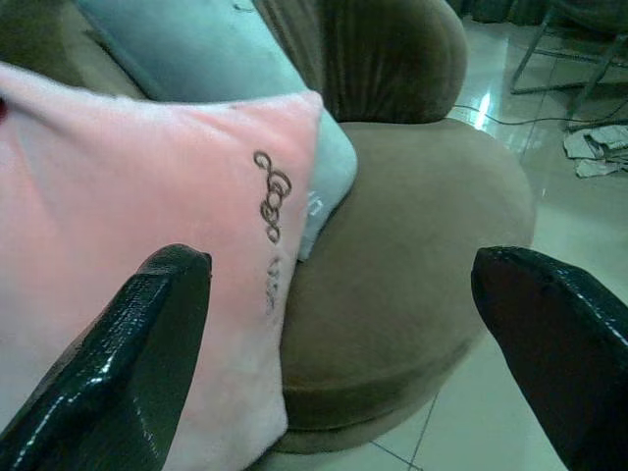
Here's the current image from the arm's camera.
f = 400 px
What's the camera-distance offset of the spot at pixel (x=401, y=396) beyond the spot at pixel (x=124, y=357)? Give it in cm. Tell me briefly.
Close to 48.5 centimeters.
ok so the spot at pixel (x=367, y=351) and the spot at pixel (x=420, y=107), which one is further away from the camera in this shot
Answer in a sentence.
That would be the spot at pixel (x=420, y=107).
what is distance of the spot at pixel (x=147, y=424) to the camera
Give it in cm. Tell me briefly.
6.6 centimeters from the camera.
